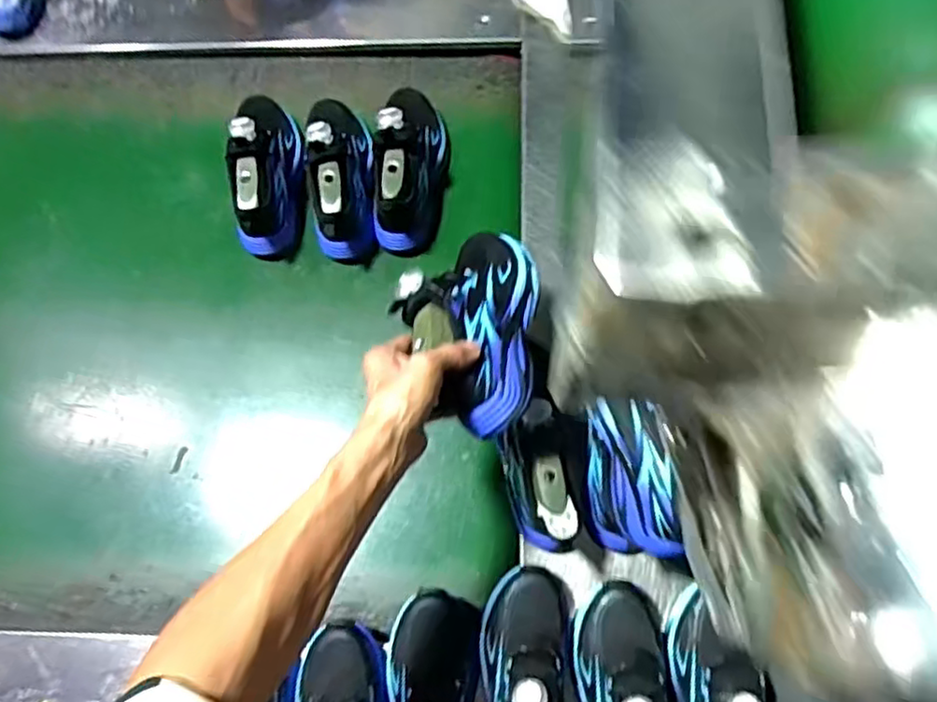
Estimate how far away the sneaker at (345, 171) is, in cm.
86.6
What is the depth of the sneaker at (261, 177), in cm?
86.9
